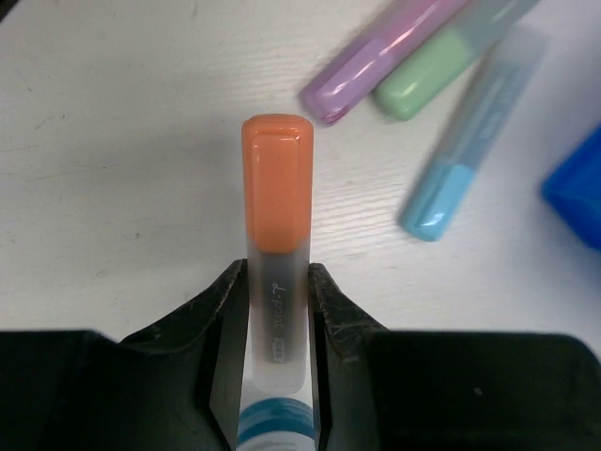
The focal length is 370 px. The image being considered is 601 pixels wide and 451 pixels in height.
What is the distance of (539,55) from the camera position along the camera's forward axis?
19.8 cm

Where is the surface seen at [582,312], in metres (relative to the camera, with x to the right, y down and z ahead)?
(0.197, 0.057, 0.248)

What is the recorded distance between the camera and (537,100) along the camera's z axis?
20.5cm

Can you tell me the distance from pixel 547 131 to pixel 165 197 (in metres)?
0.22

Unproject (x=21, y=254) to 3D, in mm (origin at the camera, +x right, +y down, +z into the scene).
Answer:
(-150, 14, 201)

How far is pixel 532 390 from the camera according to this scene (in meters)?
0.03

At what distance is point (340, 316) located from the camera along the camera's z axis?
0.09m

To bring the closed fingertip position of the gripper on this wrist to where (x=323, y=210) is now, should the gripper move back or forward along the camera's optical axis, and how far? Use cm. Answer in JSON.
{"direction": "forward", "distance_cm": 6.1}

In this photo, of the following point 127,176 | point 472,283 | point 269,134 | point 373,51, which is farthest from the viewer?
point 472,283

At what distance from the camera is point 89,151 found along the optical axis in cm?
19.0

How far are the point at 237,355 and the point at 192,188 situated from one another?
11.4 cm

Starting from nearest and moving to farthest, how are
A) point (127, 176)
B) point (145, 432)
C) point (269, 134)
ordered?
point (145, 432)
point (269, 134)
point (127, 176)

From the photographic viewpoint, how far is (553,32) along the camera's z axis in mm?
195

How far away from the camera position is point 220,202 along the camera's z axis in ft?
0.67

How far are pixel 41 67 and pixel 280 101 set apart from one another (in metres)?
0.12

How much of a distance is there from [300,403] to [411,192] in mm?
155

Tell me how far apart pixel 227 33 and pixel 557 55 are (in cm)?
17.7

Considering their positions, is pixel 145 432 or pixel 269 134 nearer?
pixel 145 432

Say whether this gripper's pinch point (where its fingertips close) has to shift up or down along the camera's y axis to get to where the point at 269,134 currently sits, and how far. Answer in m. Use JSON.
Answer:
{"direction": "up", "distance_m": 0.046}

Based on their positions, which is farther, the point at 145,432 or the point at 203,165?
the point at 203,165

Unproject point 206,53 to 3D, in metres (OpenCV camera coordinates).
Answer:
(-0.043, -0.088, 0.182)

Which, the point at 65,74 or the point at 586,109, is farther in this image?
the point at 586,109

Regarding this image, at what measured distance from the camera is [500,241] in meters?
0.23

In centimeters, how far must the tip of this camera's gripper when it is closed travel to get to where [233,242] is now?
6.9

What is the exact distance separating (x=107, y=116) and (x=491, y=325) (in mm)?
264

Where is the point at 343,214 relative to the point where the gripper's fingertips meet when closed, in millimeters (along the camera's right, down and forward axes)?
(34, -25, 63)

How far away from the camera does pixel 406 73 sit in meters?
0.18
